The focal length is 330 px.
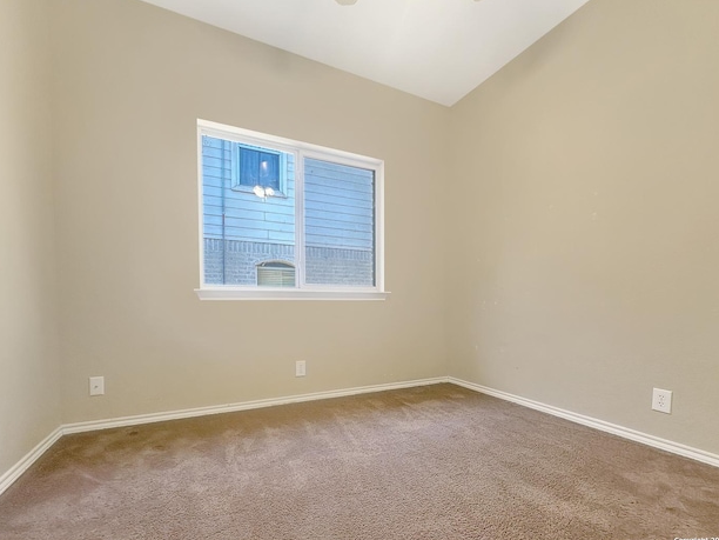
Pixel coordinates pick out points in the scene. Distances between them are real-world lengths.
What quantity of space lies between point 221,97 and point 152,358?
1835 mm

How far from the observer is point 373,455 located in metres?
1.74

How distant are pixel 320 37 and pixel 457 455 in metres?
2.88

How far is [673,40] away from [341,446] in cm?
288

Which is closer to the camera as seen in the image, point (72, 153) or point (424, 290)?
point (72, 153)

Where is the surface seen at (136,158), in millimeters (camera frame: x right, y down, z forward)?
(-1421, -711, 2093)

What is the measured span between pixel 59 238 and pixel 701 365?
359 cm

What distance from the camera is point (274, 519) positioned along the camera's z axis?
4.02 feet

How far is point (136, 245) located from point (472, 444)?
2.36m

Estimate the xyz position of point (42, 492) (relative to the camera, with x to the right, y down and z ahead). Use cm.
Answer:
(-133, 93, 137)

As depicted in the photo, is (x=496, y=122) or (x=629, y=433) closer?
(x=629, y=433)

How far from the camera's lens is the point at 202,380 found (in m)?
2.26

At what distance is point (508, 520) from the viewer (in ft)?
4.07

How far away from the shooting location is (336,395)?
271 centimetres

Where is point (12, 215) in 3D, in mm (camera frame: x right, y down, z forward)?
(-1613, -251, 1513)

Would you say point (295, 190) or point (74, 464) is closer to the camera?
point (74, 464)

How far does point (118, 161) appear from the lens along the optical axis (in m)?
2.05

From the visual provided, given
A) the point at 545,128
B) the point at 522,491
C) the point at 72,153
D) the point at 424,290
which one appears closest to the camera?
the point at 522,491

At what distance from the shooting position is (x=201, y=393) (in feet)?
7.41

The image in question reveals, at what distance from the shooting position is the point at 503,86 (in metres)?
2.77

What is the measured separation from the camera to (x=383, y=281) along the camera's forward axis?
118 inches

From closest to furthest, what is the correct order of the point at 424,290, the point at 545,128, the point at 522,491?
the point at 522,491
the point at 545,128
the point at 424,290

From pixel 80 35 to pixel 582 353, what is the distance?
3707 mm
